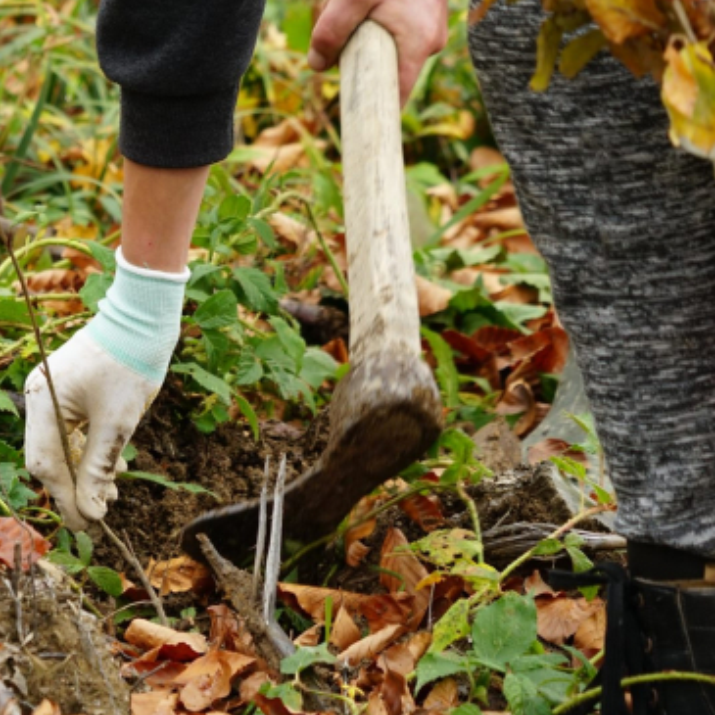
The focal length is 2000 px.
Estimate depth: the white work glove at column 102, row 388. [centimeters] Write numbers in words. Answer: One hundred twenty-nine centimetres
So how far away from us is the glove cuff at column 142, row 318 in this picture (centimeters)? Write numbers in words. Answer: One hundred twenty-eight centimetres
Give the depth of point column 627, row 653 relative to the camera. [centimeters] Write numbers in words. Answer: One hundred twelve centimetres
Determine whether point column 559, row 616 is located at a distance greater than 80 centimetres from the camera. Answer: Yes
If I'm looking through this camera, how far away is point column 696, row 326 (centimeters)? Write numbers in words. Answer: One hundred ten centimetres
How far away from the viewer does point column 75, row 363 sit (centimeters)? Write numbers in words. Answer: One hundred twenty-nine centimetres
